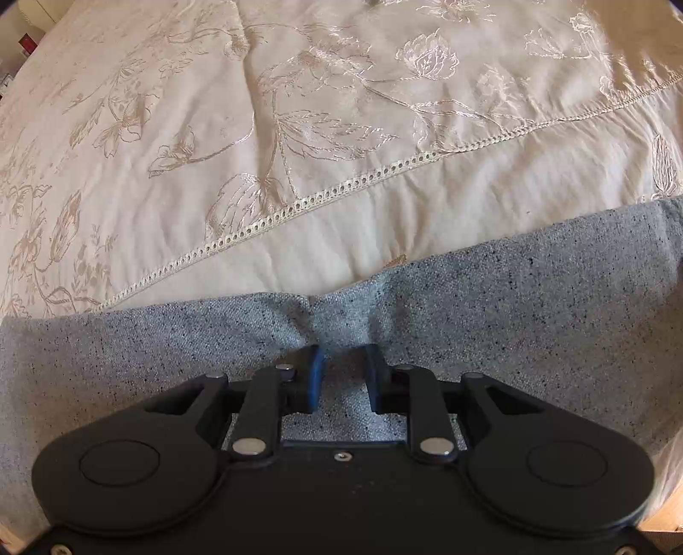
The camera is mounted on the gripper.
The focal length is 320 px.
Compute the depth of the spot at pixel 366,421 in camera coordinates. Answer in cm. 13.5 cm
Compute the depth of the spot at pixel 257,307 in camera coordinates. Answer in cm. 14.5 cm
Compute the depth of the spot at pixel 89,146 in camera coordinates. Answer in cm. 21.7 cm
Compute the depth of the spot at pixel 531,120 in camera coordinates. Answer in cm. 17.3 cm
Compute the depth of the spot at pixel 277,176 in camera coordinates. Answer in cm. 17.8 cm
Compute the depth of the spot at pixel 442,359 in camera coordinates. Answer in cm. 13.8 cm
Distance of the spot at pixel 172,409 from the lens? Answer in cm. 7.6 cm
